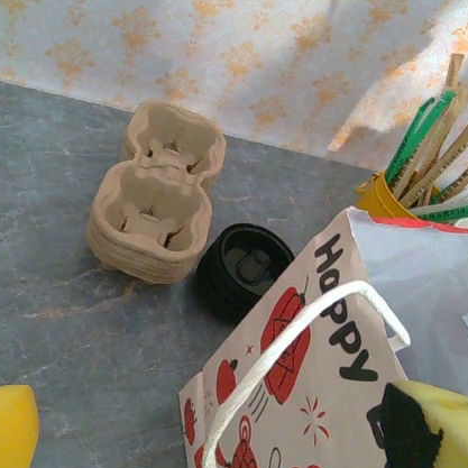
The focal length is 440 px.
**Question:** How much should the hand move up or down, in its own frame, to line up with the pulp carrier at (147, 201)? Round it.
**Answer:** down 0.08 m

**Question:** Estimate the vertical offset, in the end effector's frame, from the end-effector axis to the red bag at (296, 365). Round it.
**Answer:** down 0.07 m

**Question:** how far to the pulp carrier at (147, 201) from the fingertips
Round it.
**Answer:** 0.36 m

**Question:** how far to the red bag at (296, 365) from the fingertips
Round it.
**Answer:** 0.12 m

